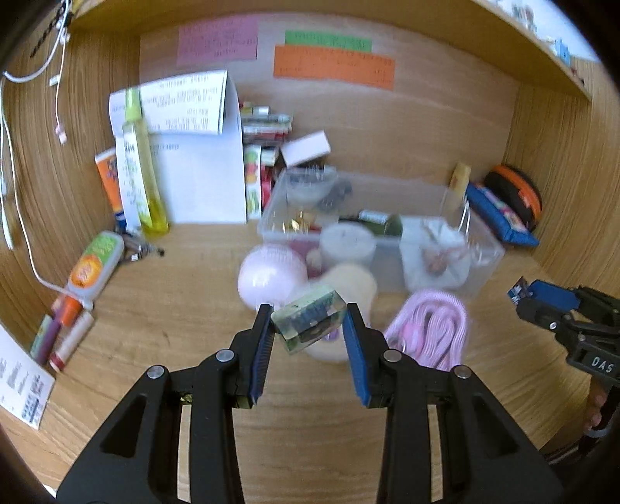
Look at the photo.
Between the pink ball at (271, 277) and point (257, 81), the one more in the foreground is the pink ball at (271, 277).
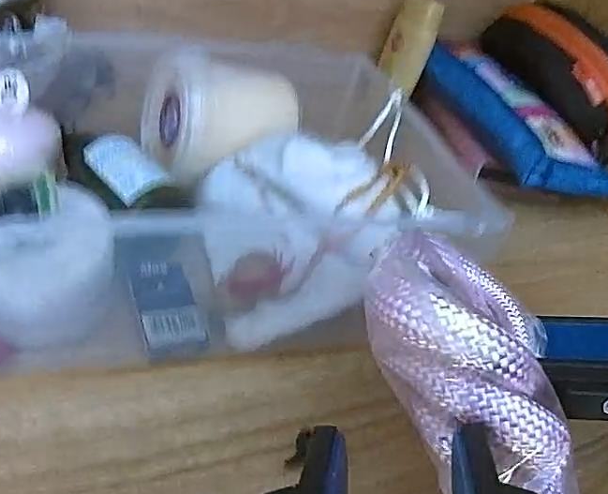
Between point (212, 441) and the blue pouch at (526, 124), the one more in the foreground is point (212, 441).
